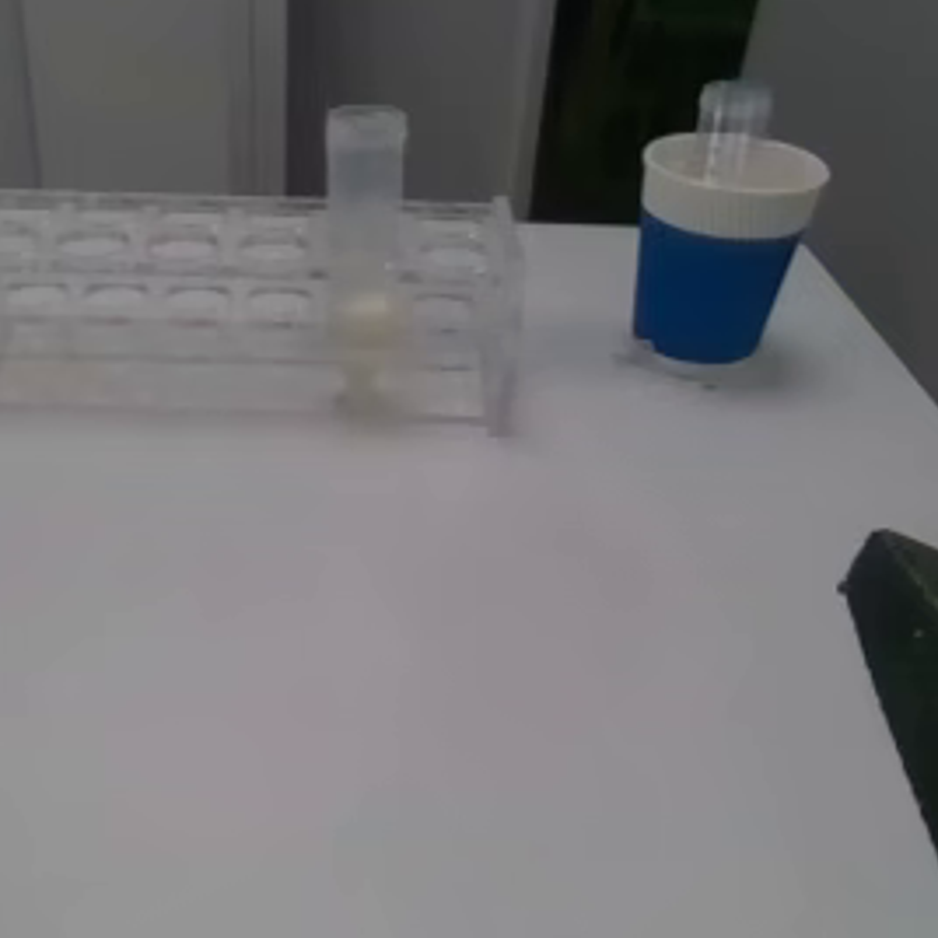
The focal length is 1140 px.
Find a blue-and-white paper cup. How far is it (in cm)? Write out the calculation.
Location: (722, 232)
Endpoints: (642, 247), (788, 258)
Size in pixels = √((788 − 642)² + (258 − 247)²) = 146 px
Physical size ≈ 6.2 cm
Distance = focal length × physical size ÷ size in pixels = 1140 × 6.2 ÷ 146 = 48.4 cm
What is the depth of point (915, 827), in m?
0.32
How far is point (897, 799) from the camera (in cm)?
33.1
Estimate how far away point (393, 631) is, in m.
0.38
